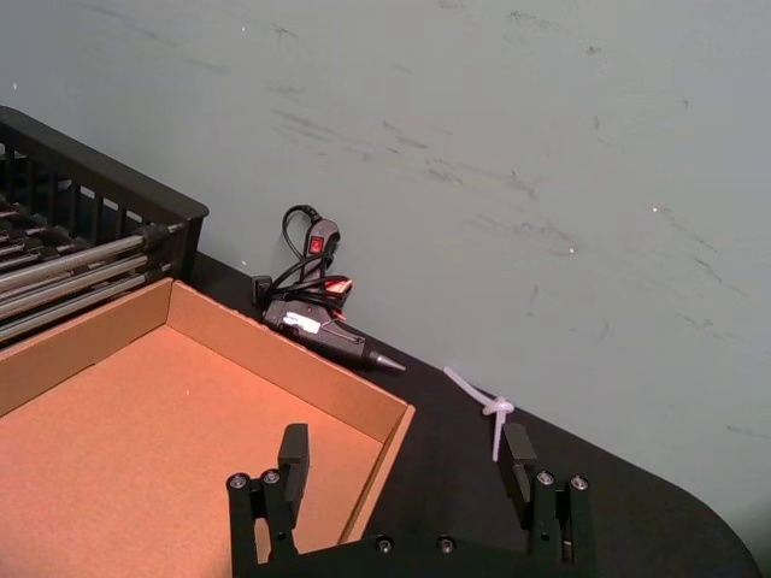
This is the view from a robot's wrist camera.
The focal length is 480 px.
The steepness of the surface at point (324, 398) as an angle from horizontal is 86 deg.
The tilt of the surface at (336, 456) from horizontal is 1 deg.
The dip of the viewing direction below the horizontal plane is 26 deg.
